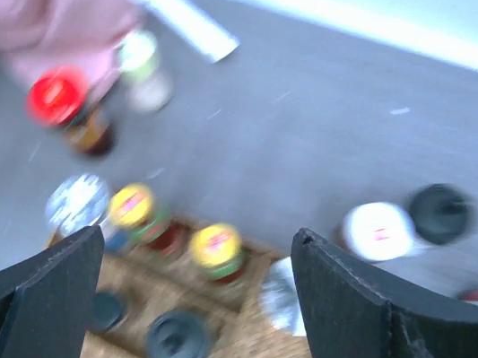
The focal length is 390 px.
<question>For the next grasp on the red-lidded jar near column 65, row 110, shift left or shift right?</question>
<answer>left</answer>
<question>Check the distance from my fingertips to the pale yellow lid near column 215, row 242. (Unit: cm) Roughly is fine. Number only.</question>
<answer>17</answer>
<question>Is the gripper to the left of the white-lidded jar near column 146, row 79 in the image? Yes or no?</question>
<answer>no</answer>
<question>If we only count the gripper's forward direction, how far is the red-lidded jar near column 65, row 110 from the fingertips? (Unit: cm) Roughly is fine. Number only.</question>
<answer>26</answer>
